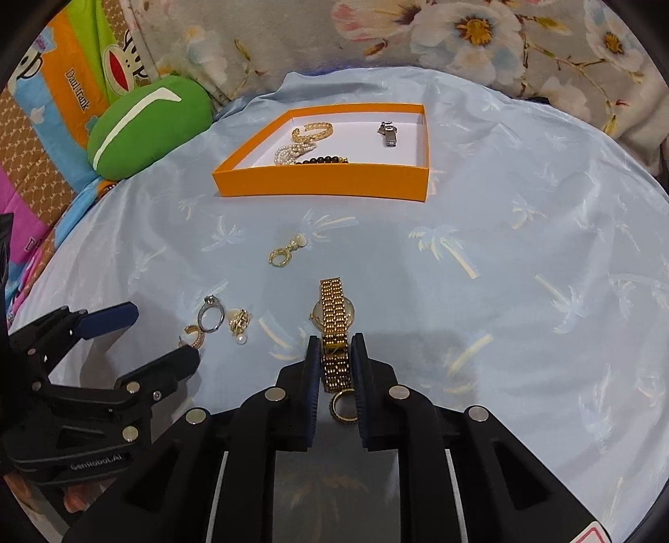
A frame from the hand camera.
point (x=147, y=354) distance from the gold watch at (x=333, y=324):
13 cm
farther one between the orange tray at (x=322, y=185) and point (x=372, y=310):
The orange tray at (x=322, y=185)
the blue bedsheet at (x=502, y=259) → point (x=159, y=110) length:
70 cm
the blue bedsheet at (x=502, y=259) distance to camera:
15 cm
